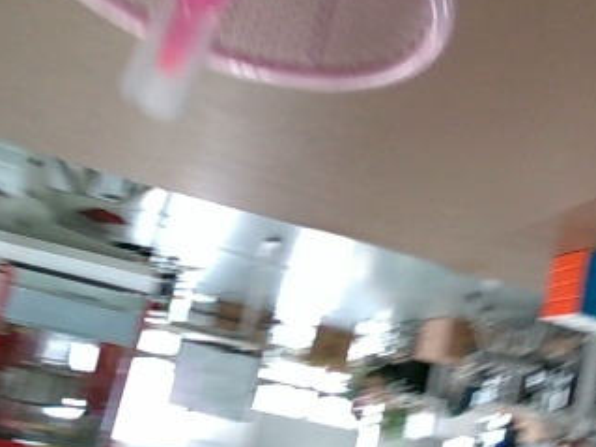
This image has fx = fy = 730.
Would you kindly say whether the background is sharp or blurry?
It is blurry.

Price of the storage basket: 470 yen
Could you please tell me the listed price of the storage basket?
470 yen

I need the actual distance from the spot located at (391, 42) to the spot at (550, 6), not the on-screen one. Measure in centimetres.
14.1

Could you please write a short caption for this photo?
A tilted view of a pink-rimmed round object on a brown surface, with a bright, cluttered room behind it.

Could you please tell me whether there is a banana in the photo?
No, there is no banana to be seen.

Note to self: check how much farther the spot at (159, 158) is from the camera than the spot located at (391, 42). Measure in centimetres.
50.4

